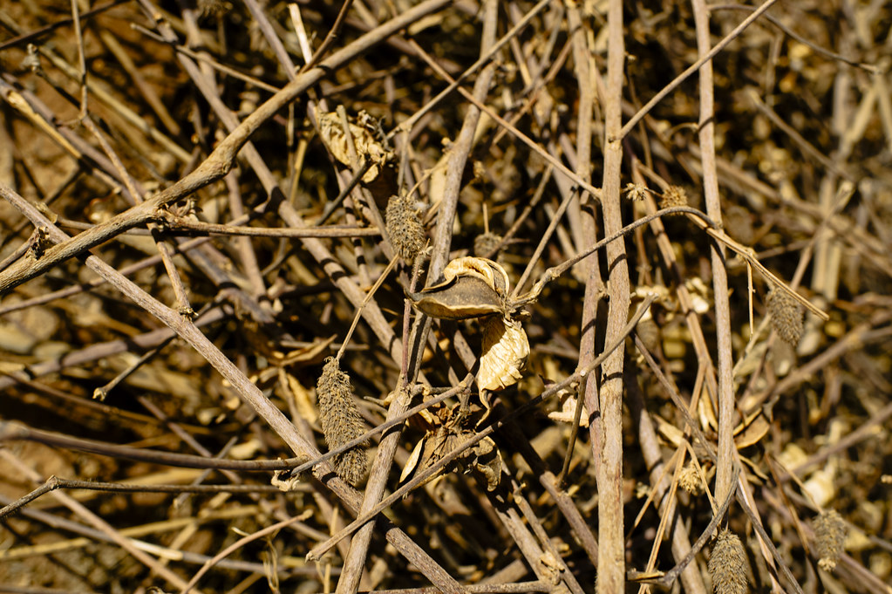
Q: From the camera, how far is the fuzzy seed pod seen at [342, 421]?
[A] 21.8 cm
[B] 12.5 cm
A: [B]
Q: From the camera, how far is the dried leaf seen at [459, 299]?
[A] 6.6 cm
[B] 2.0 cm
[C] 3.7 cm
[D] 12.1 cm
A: [D]
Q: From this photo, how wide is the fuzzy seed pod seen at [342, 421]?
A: 0.8 cm
